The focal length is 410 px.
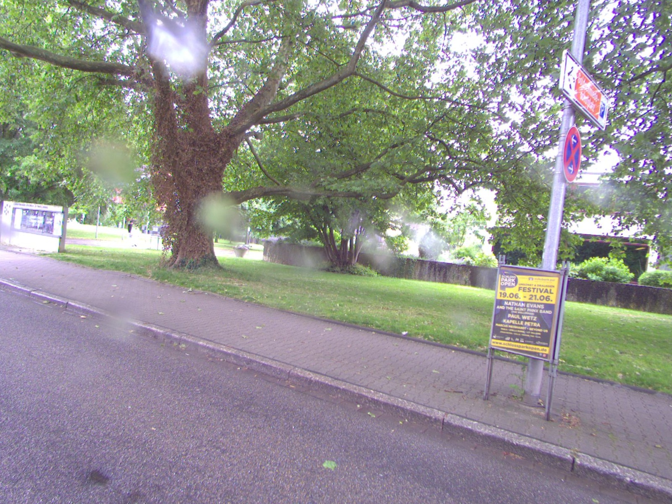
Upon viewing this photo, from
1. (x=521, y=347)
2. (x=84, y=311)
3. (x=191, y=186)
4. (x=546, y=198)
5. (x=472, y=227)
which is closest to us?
(x=521, y=347)

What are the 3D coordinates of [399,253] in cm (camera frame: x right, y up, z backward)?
(424, -7, -2798)

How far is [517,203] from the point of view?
1560 centimetres

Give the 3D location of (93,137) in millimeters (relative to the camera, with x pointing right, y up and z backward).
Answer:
(-10594, 4797, -17899)

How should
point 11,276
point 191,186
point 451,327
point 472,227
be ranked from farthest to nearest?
point 472,227 > point 191,186 > point 11,276 > point 451,327

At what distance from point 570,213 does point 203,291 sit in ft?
37.5

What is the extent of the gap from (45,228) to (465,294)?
17724mm

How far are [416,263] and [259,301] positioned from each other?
18074 millimetres

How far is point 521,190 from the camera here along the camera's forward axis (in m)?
14.0

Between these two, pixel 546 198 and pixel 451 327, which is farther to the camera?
pixel 546 198

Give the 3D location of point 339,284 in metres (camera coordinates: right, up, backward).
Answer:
(0.13, -1.27, -16.55)

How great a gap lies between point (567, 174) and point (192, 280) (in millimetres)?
9568

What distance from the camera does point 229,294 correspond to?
33.1 feet

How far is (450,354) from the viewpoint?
6856 millimetres

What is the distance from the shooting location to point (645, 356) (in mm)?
7756

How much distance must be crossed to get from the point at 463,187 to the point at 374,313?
9.31 meters

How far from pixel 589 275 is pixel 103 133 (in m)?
25.6

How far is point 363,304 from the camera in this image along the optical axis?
10.6m

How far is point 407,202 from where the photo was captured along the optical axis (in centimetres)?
1687

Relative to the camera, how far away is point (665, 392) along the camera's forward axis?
5771 mm

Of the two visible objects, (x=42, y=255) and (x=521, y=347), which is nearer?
(x=521, y=347)

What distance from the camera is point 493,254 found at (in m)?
25.6

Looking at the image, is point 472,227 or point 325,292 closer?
point 325,292
